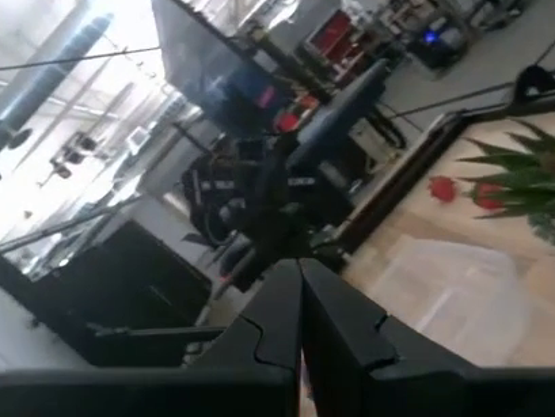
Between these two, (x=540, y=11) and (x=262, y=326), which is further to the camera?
(x=540, y=11)

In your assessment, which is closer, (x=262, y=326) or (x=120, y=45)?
(x=262, y=326)

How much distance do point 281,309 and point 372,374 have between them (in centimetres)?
2.3

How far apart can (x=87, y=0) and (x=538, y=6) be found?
12.539 feet

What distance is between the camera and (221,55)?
107.2cm

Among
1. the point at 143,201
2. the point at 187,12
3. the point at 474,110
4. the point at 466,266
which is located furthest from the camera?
the point at 143,201

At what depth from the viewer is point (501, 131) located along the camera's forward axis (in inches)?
25.31

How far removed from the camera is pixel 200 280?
586.3 centimetres

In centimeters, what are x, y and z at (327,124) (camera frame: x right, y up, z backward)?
(13.3, 22.5, -118.5)

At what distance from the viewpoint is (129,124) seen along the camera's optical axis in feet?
14.746

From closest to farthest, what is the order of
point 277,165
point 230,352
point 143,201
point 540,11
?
1. point 230,352
2. point 277,165
3. point 540,11
4. point 143,201

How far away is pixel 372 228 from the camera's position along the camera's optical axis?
0.774 m

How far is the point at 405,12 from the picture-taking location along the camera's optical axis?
481.4 centimetres

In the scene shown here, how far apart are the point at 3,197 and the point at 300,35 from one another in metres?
3.425

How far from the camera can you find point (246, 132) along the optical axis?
142.1cm

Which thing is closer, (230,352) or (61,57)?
(230,352)

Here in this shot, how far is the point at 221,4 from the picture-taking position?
438.2 cm

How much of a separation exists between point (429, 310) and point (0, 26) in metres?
3.650

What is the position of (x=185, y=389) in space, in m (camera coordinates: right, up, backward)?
(-0.007, -0.014, -0.035)

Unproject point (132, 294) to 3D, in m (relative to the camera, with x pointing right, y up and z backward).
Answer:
(-1.640, -0.964, -4.921)

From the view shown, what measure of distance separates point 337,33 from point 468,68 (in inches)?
56.14

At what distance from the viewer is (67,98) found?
13.807ft

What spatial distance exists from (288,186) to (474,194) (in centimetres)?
23.1
